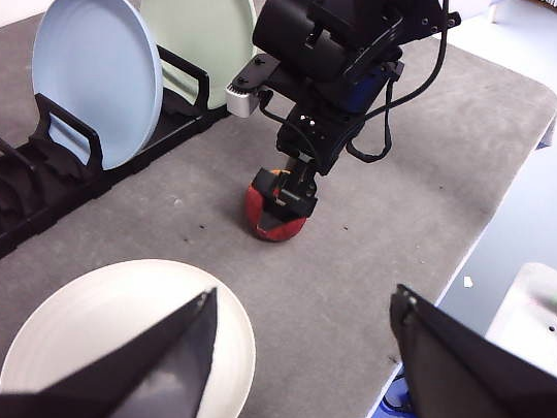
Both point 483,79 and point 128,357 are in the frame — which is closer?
point 128,357

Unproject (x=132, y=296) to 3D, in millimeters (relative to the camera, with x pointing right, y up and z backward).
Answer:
(-140, -84, -460)

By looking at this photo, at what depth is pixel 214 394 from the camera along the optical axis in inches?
15.97

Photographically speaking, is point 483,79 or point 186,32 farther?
point 483,79

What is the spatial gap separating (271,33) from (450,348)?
1.083 feet

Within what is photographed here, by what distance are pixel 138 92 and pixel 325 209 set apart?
0.248m

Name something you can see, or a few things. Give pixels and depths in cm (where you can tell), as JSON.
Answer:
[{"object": "plate rack", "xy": [30, 175], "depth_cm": 51.2}, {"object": "yellow plate", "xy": [124, 342]}, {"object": "red apple", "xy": [286, 230], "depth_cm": 50.2}, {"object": "pale green plate", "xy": [200, 15], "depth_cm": 62.6}, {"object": "blue plate", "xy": [97, 73], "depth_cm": 55.5}]

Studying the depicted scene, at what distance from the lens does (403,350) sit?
0.120 metres

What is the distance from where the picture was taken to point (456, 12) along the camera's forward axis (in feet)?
1.118

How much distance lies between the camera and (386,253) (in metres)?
0.523

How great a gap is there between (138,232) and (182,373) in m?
0.439

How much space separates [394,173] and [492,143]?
0.572ft

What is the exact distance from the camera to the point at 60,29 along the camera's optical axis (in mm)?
559

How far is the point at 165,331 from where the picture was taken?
104mm

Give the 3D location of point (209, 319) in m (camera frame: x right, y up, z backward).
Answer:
(-0.018, -0.028, -0.122)

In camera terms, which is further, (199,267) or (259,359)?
(199,267)

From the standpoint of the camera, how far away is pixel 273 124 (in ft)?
2.183

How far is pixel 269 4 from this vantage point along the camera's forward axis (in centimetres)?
36.5
